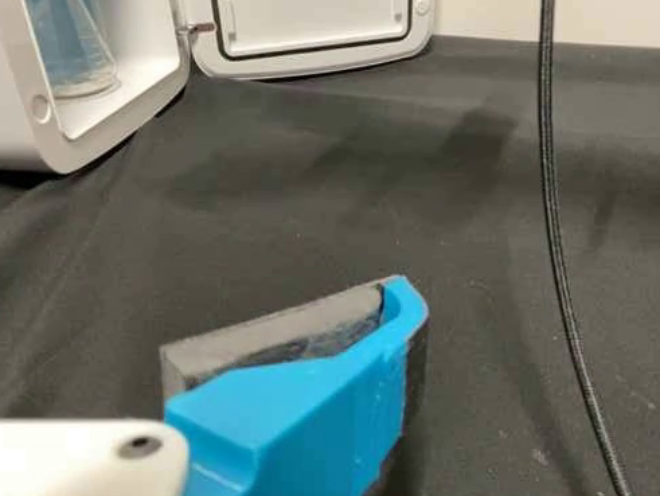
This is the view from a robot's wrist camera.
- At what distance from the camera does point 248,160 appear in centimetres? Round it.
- 45 cm.
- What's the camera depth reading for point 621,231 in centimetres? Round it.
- 35 cm.
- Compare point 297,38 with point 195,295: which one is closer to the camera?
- Point 195,295.
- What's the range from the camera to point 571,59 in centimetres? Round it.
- 63 cm.
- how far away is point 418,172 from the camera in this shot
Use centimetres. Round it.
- 42 cm.
